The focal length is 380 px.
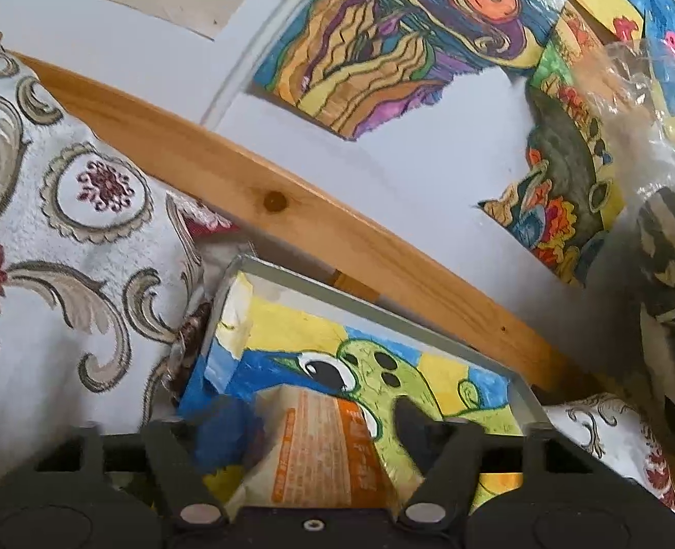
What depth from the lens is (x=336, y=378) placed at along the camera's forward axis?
11.53 inches

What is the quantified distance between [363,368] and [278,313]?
86 millimetres

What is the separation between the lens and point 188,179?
0.298 metres

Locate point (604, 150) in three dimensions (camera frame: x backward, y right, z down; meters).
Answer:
(-0.441, 0.389, -0.189)

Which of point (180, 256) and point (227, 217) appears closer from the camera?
point (180, 256)

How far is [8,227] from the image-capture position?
12.0 cm

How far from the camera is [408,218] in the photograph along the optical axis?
0.424 m

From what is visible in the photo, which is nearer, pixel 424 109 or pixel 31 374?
pixel 31 374

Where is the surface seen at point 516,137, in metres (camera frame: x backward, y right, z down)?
(-0.422, 0.222, -0.173)

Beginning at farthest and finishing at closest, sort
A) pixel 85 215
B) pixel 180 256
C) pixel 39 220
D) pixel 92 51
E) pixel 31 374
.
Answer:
pixel 92 51 → pixel 180 256 → pixel 85 215 → pixel 39 220 → pixel 31 374

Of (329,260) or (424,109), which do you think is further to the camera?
(424,109)

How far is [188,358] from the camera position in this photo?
0.626ft

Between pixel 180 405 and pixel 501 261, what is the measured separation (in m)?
0.423

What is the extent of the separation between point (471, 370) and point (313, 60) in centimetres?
37.1

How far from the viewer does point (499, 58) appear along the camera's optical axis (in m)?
0.388

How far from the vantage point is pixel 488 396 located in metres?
0.390

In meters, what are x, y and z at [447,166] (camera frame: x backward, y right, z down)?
(-0.416, 0.125, -0.124)

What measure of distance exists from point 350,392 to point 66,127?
0.269m

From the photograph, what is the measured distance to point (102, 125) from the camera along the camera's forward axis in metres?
0.265

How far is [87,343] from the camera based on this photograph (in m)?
0.137

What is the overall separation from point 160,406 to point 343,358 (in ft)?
0.611

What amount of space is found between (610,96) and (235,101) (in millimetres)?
523

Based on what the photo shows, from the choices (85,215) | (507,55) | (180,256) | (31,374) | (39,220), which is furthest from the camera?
(507,55)
